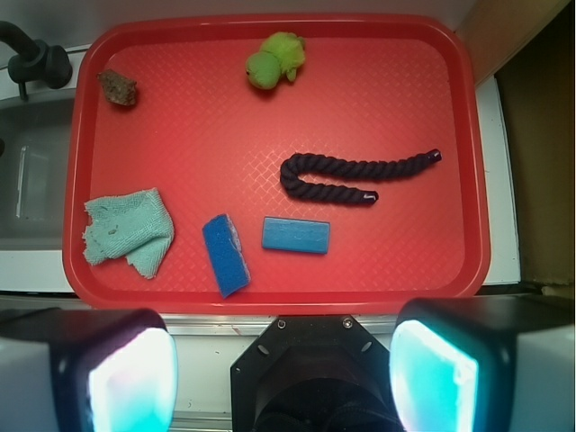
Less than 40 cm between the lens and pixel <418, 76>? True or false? true
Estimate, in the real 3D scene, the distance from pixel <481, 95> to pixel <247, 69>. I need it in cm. 25 cm
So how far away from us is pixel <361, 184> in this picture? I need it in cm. 29 cm
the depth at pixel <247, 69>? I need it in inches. 11 in
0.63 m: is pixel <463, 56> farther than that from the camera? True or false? false
